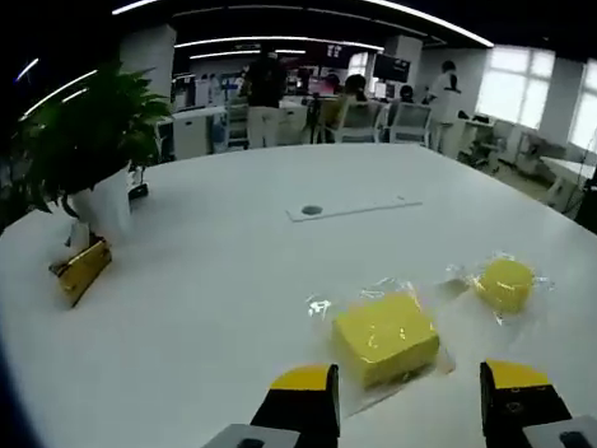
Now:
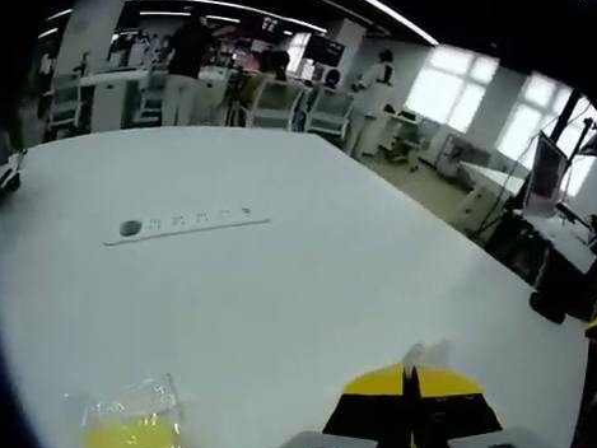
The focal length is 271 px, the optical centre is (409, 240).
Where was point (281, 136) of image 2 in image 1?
[389, 147]
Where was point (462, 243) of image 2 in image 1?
[558, 217]
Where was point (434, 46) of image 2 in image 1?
[491, 48]
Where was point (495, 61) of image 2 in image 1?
[551, 54]
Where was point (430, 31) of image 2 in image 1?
[484, 34]
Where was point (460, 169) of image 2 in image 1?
[539, 166]
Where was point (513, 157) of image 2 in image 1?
[586, 147]
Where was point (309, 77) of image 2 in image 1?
[383, 94]
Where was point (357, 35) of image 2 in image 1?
[415, 48]
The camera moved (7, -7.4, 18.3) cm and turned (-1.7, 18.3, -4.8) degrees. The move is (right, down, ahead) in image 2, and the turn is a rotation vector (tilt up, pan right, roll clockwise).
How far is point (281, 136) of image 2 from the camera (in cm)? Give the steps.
Match in image 1: (389, 147)
Lens distortion: too large to triangulate
Estimated depth ~ 82.2 cm
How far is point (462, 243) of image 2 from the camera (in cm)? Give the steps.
Match in image 1: (558, 217)
Lens distortion: too large to triangulate
Estimated depth ~ 64.6 cm
